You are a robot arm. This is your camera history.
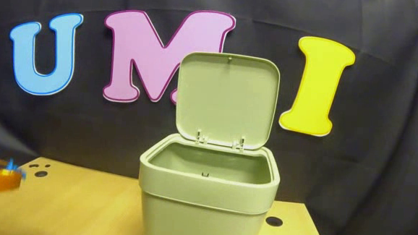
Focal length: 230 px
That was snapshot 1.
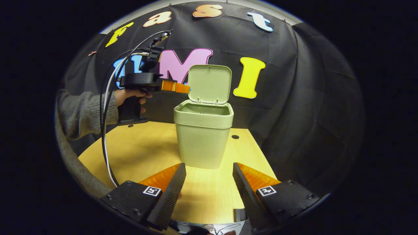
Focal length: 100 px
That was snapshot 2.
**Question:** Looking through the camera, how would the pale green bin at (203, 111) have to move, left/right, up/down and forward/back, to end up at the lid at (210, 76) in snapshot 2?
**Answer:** 0.029 metres right / 0.170 metres up / 0.089 metres back

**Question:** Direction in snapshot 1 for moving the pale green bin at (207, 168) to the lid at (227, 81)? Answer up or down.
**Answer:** up

